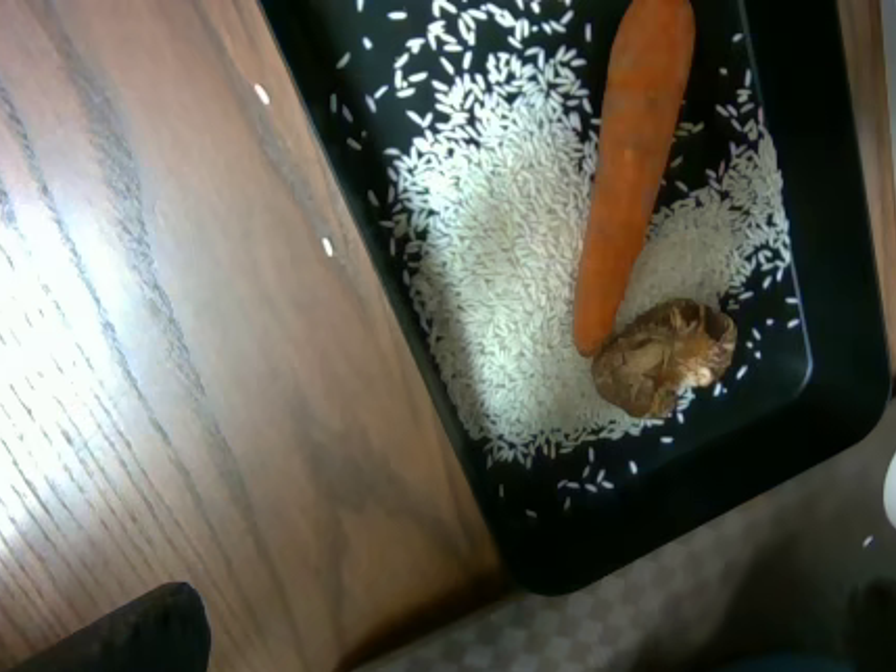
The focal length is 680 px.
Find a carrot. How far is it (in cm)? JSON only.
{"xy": [656, 32], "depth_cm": 23.4}
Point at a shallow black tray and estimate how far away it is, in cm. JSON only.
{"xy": [759, 430], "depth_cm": 32.7}
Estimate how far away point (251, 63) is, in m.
0.223
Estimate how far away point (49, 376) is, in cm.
23.2
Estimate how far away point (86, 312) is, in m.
0.230
